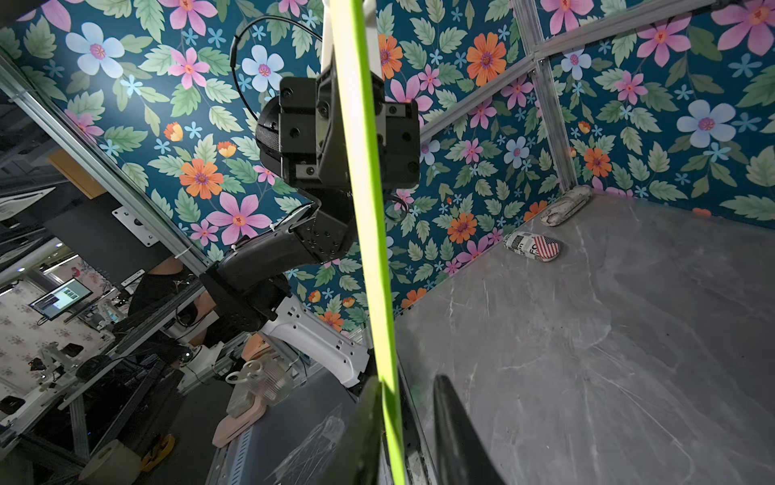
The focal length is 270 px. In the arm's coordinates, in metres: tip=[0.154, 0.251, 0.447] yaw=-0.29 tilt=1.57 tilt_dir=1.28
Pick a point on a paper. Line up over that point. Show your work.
Paper: at (364, 210)
Spot straight below the gripper: below the picture
Gap right in the picture ~ 0.020 m
Gap up in the picture ~ 0.003 m
Picture right, in the arm's axes = (cos(yaw), sin(yaw)) = (cos(-0.29), sin(-0.29)) = (0.958, -0.286)
Picture up, in the arm's axes = (-sin(yaw), cos(yaw)) = (0.286, 0.958)
Move = gap right * picture right + gap up * picture up = 0.020 * (0.958, -0.286) + 0.003 * (0.286, 0.958) = (0.020, -0.003) m
Goal = tip + move = (0.154, 0.251) + (0.020, -0.003) = (0.174, 0.248) m
Distance to move = sqrt(0.020**2 + (-0.003)**2) = 0.02022 m
Lined up before the move (within 0.02 m)? 0.02022 >= 0.02, so no
